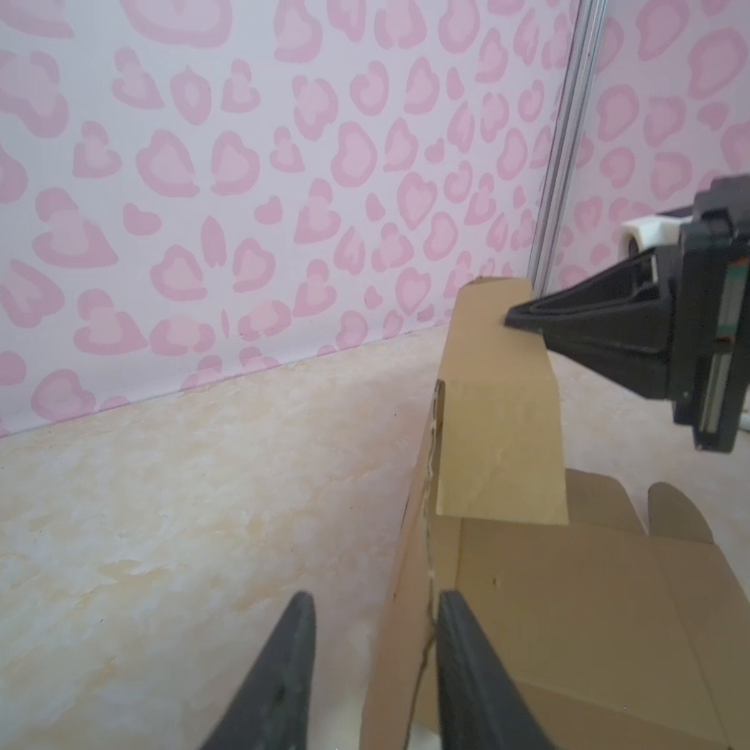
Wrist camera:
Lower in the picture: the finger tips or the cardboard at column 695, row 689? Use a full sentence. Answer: The cardboard at column 695, row 689 is lower in the picture.
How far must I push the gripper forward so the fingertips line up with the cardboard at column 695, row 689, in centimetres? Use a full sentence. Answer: To be level with the cardboard at column 695, row 689, the gripper must still advance 8.5 centimetres.
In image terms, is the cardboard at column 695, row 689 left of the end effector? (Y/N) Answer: N
